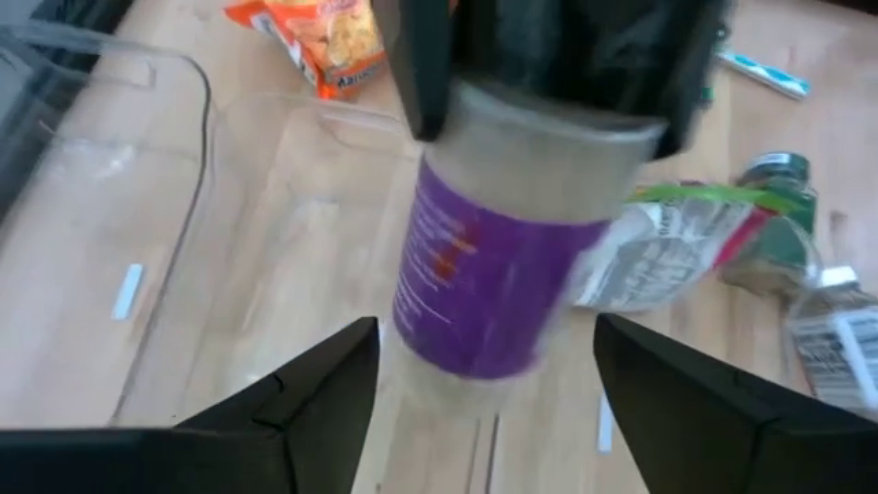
After mirroring the image horizontally, which of the two has the smaller x coordinate, the snack packet seen at x=324, y=29 or the purple label seen at x=486, y=266?

the purple label

If the picture were reflected across its vertical centre line, is the snack packet seen at x=324, y=29 then to the right or left of the purple label seen at x=486, y=266?

right

If a function returns true when its first argument is farther from the camera, does `check(the purple label seen at x=486, y=266, the snack packet seen at x=324, y=29)` return true?

no

